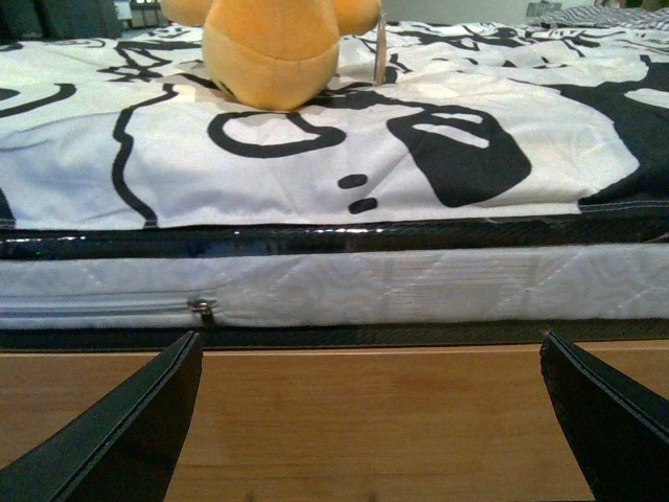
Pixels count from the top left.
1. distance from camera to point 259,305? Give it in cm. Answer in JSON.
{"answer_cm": 24.6}
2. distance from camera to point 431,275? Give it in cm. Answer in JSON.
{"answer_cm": 23.9}
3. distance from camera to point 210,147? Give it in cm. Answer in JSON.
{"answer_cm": 22.8}
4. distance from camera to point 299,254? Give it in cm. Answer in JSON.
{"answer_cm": 23.1}
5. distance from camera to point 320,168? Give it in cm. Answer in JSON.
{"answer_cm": 22.8}
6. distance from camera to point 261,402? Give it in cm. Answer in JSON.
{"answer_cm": 27.8}
